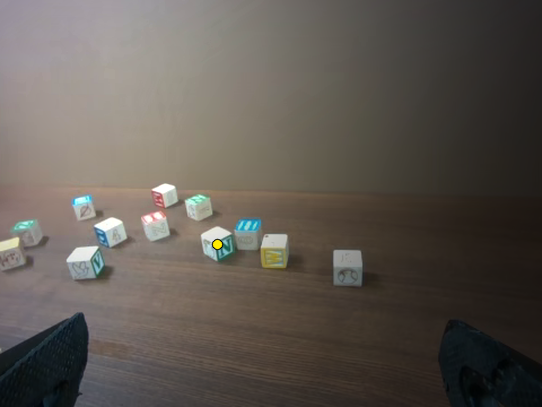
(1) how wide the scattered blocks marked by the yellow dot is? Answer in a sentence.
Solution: The width across the scattered blocks marked by the yellow dot works out to 4.3 cm.
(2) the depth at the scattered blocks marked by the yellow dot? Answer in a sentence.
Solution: From the viewpoint of this photo, the scattered blocks marked by the yellow dot is 46.2 cm away.
